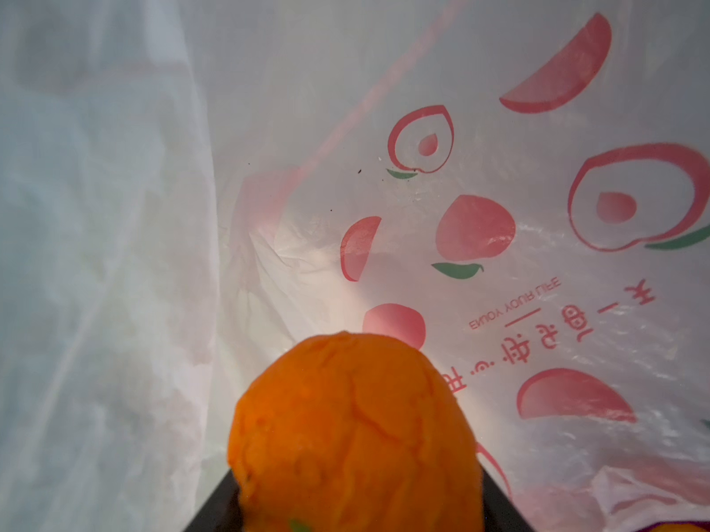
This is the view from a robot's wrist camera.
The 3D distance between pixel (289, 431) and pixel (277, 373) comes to 1.4 cm.
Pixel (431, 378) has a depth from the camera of 7.5 cm.
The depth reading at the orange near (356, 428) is 6.4 cm.
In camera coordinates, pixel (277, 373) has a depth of 7.6 cm.
